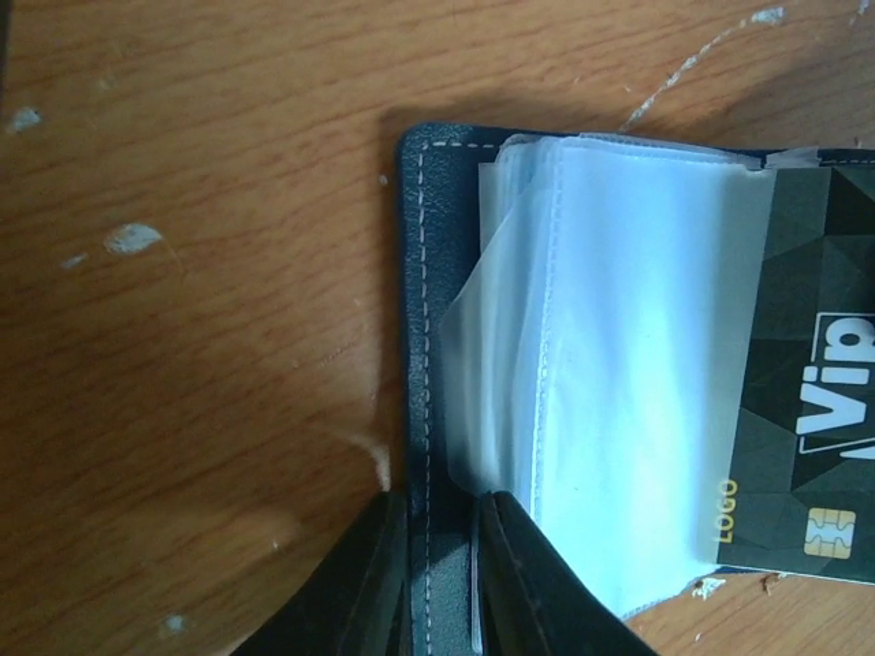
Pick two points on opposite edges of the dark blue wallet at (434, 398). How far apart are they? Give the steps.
Actual size ~ 8.6 cm
Edges: (410, 610), (466, 124)
Apparent size = sqrt((466 - 410)**2 + (610 - 124)**2) = 489 px
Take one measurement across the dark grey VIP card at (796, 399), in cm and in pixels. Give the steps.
Actual size ~ 8.2 cm
Edges: (796, 171), (796, 571)
Apparent size = 571 - 171 = 400 px
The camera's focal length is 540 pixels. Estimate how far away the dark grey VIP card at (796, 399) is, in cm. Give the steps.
Depth = focal length * actual size / apparent size = 540 * 8.2 / 400 = 11.1 cm
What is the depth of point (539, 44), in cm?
9.5
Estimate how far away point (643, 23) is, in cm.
10.4
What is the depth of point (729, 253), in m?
0.100
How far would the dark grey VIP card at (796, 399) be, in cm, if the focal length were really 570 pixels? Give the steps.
Depth = focal length * actual size / apparent size = 570 * 8.2 / 400 = 11.7 cm
